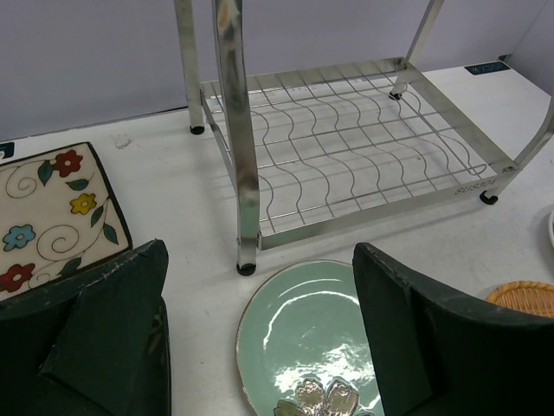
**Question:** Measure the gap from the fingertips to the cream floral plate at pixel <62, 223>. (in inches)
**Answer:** 14.6 inches.

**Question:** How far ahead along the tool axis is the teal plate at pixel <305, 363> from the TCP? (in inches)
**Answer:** 0.7 inches.

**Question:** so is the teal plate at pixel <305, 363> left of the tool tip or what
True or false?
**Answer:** False.

